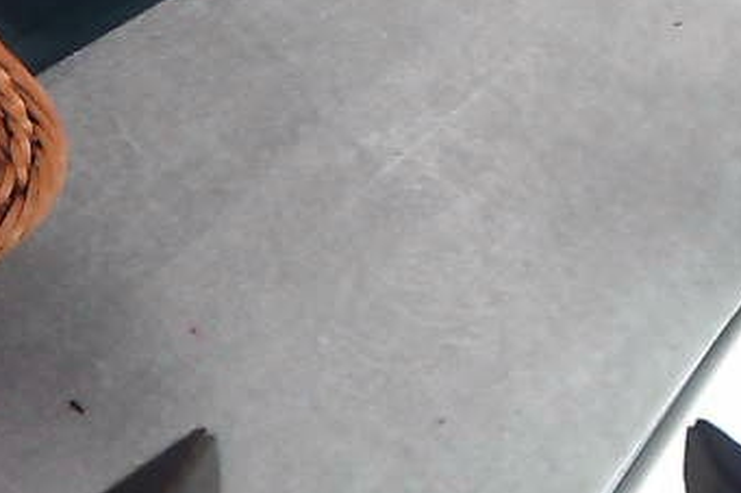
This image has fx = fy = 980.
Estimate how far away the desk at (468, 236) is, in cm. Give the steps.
Actual size ≈ 25.1 cm
Opposite edges: (161, 6), (672, 389)
Size in pixels = sqrt((672 - 161)^2 + (389 - 6)^2) = 639 px
Depth = focal length * actual size / size in pixels = 980 * 25.1 / 639 = 38.5 cm
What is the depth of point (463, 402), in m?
0.362
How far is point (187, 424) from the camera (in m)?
0.321
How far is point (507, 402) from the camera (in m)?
0.368
